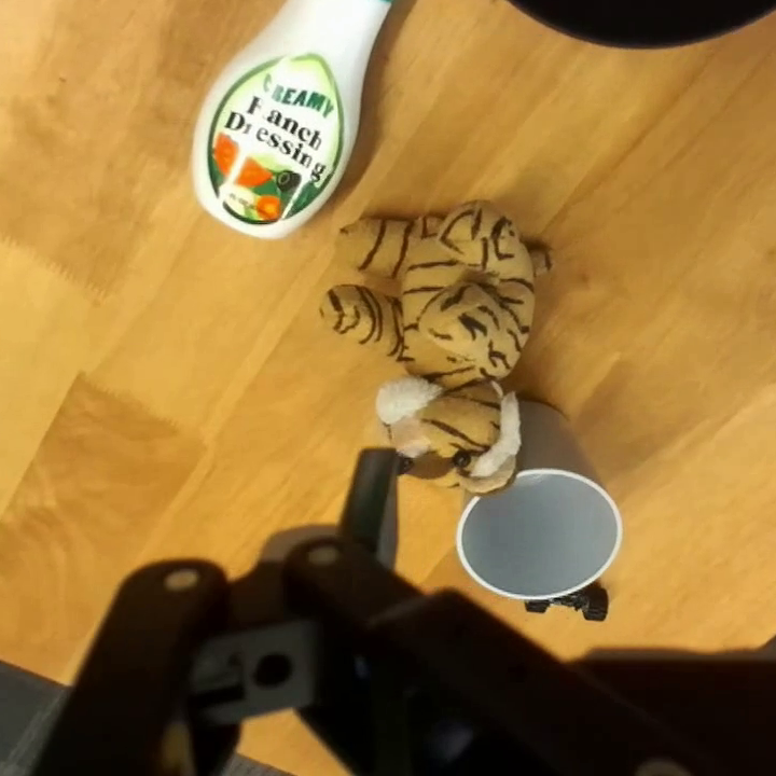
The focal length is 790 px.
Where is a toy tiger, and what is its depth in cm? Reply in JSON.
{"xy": [453, 327], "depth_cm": 29.3}
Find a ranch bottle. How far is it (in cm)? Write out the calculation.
Location: (280, 109)
Edges: (210, 89), (357, 127)
Size in the image = sqrt((357 - 210)**2 + (127 - 89)**2) = 152 px
Real size ~ 5.9 cm
Distance = focal length * real size / size in the image = 790 * 5.9 / 152 = 30.7 cm
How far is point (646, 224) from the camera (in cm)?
38.4
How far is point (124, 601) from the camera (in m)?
0.103
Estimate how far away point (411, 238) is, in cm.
36.0
